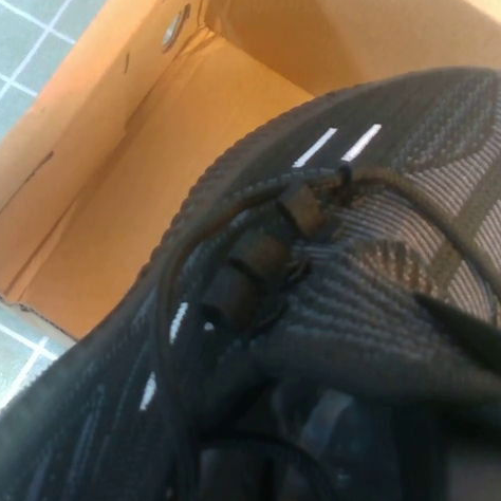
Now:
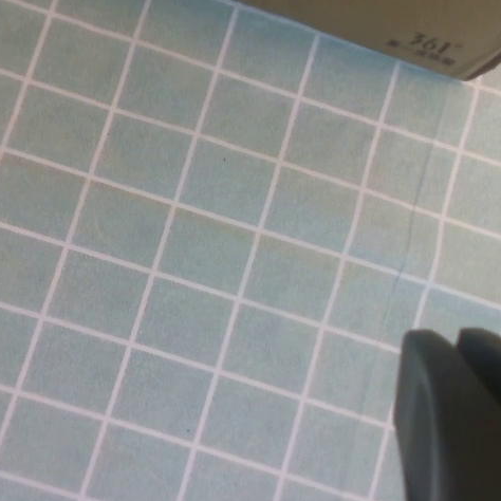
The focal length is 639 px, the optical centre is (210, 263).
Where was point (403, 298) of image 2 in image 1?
out of view
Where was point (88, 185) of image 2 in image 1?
out of view
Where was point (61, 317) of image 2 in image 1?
out of view
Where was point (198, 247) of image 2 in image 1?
out of view
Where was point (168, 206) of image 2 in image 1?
out of view
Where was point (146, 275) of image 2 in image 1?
out of view
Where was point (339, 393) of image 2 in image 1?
out of view
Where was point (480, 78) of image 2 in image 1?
out of view
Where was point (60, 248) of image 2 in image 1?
out of view
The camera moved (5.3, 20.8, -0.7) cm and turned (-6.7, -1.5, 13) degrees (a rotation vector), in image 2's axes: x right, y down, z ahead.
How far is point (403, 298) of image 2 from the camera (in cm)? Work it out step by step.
In image 1: out of view, so can't triangulate
Depth: about 35.5 cm
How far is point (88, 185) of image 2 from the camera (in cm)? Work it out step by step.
In image 1: out of view, so can't triangulate
Depth: about 34.9 cm
